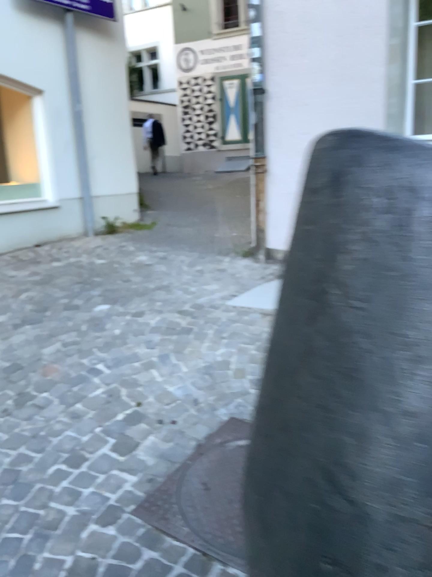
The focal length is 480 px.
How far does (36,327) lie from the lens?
2.99 m

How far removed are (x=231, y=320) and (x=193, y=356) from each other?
0.49 metres

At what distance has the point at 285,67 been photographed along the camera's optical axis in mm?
3957

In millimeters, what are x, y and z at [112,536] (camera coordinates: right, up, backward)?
(-322, -796, -1515)

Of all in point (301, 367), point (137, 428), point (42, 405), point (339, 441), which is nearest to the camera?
point (339, 441)

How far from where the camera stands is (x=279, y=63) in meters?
3.99

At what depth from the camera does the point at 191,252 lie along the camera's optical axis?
15.3 ft

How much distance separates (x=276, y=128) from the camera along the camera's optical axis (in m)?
4.16

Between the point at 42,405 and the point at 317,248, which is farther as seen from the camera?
the point at 42,405

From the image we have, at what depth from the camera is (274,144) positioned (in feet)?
13.8

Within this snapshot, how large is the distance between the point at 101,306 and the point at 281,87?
2343 millimetres

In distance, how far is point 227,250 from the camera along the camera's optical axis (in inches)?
184

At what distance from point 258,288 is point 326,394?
9.24ft

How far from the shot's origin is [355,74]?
3.69 meters

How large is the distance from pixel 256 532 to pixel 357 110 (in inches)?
142

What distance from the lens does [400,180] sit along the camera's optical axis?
0.60 metres

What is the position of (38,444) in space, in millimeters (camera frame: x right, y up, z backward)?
(-711, -650, -1944)

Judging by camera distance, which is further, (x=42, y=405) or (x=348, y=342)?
(x=42, y=405)

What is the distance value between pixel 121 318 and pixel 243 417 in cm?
123

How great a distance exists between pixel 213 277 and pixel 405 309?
10.7 feet

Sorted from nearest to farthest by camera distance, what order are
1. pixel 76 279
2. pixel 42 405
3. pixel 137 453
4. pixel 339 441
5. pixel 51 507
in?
pixel 339 441 → pixel 51 507 → pixel 137 453 → pixel 42 405 → pixel 76 279

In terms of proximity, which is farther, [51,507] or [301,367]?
[51,507]

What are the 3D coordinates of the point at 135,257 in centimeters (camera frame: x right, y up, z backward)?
(-75, 24, -455)
